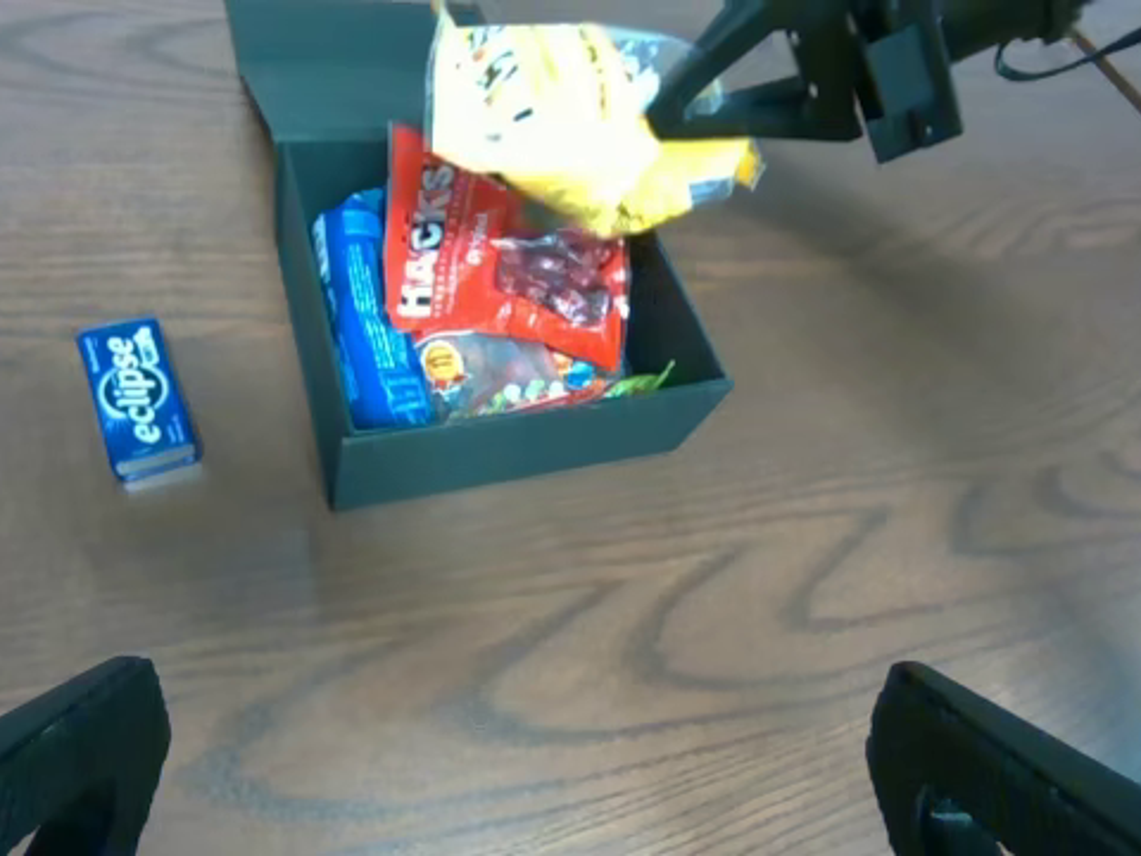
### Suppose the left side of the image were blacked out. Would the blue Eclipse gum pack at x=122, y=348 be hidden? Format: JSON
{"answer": "yes"}

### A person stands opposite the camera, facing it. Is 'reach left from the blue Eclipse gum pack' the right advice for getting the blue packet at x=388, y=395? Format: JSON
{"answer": "yes"}

